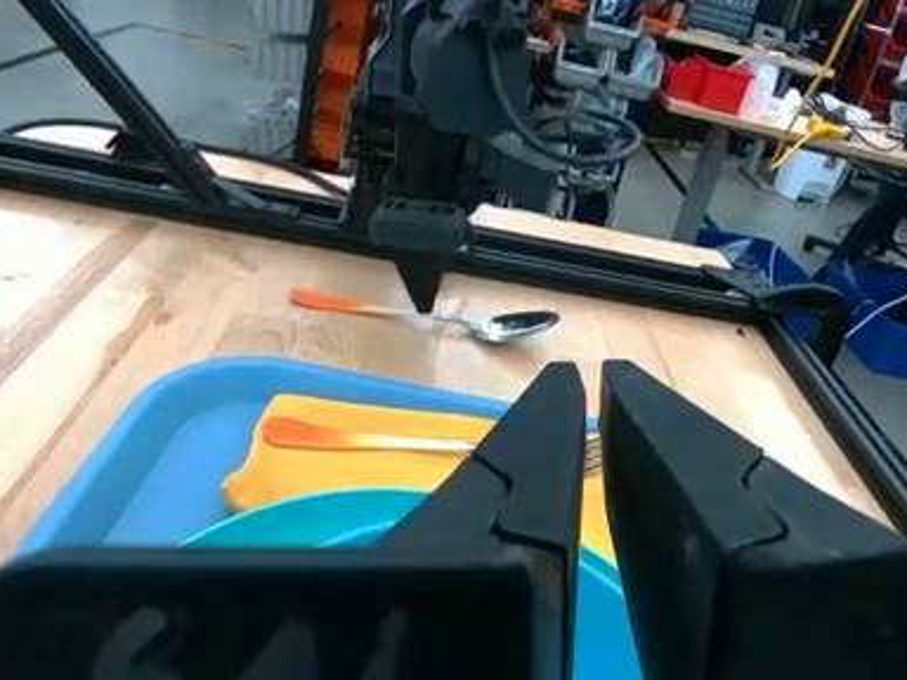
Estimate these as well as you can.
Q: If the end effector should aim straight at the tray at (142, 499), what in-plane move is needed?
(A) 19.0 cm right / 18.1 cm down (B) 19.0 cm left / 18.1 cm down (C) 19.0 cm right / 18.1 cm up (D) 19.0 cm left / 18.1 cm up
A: B
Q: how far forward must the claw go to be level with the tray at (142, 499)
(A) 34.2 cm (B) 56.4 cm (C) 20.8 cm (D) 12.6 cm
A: C
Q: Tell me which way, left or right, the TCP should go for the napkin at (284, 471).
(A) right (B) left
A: B
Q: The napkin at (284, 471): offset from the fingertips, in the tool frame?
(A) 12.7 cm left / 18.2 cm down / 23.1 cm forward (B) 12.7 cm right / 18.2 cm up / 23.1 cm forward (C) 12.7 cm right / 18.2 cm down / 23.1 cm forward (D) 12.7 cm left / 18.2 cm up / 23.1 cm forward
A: A
